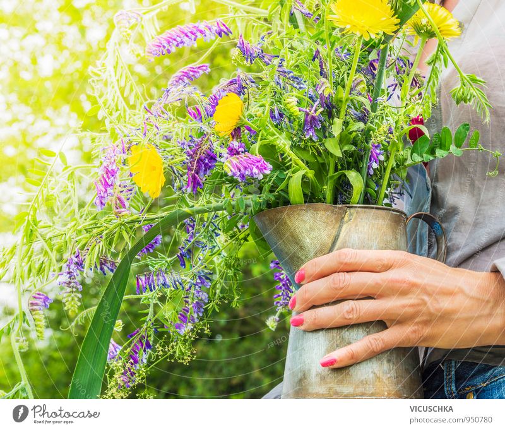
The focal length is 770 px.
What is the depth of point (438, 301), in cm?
58.2
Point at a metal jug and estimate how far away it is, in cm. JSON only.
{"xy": [311, 347], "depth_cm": 56.4}
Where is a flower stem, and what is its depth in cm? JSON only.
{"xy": [342, 117], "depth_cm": 54.4}
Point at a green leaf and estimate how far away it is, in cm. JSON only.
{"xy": [112, 308], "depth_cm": 58.9}
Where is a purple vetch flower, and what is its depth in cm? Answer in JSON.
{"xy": [186, 36], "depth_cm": 60.9}
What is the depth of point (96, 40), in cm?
68.5
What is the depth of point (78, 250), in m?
0.589
